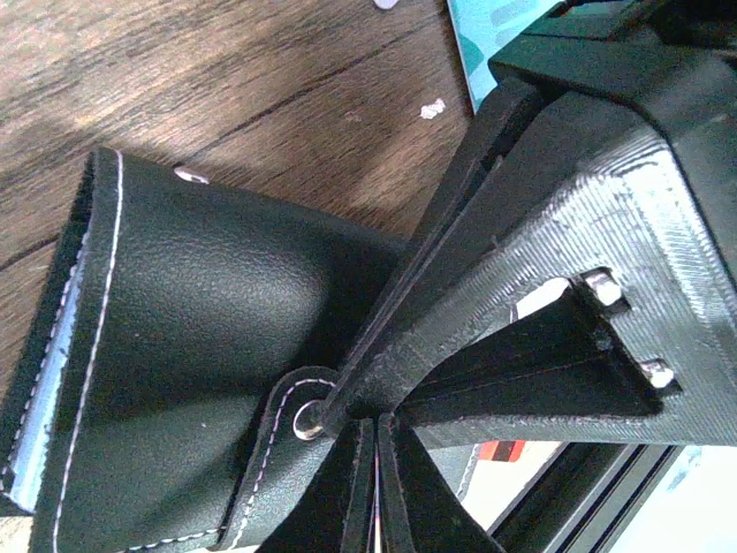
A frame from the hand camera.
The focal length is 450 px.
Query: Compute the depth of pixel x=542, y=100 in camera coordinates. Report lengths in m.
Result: approximately 0.072 m
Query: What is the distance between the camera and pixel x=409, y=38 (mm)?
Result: approximately 102 mm
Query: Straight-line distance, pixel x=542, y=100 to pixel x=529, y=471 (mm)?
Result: approximately 153 mm
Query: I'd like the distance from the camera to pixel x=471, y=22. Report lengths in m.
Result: approximately 0.109 m
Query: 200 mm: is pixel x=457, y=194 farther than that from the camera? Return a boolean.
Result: false
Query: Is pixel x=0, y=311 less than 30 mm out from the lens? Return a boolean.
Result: false
